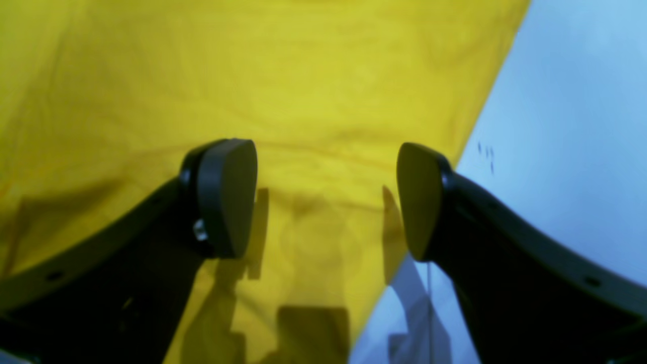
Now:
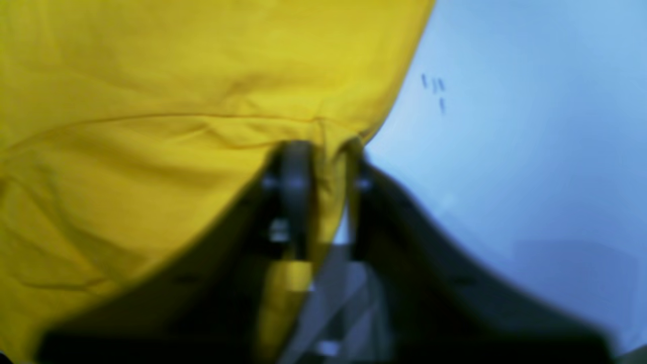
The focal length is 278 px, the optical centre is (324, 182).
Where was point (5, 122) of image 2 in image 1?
[147, 146]
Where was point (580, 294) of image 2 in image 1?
hidden
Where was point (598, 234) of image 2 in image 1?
hidden
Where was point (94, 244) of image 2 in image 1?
hidden
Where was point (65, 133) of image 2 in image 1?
hidden
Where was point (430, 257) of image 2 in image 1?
on the gripper
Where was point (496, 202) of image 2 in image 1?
hidden
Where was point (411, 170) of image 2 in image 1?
hidden
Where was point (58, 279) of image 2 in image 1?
hidden
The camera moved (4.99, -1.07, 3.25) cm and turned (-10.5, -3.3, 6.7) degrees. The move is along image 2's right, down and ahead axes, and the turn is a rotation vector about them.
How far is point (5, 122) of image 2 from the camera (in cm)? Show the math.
In image 1: (147, 146)
Lens distortion: too large to triangulate
Estimated depth ≈ 12.1 cm
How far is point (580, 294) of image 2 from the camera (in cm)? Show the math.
In image 1: hidden, so can't triangulate
Estimated depth ≈ 10.9 cm
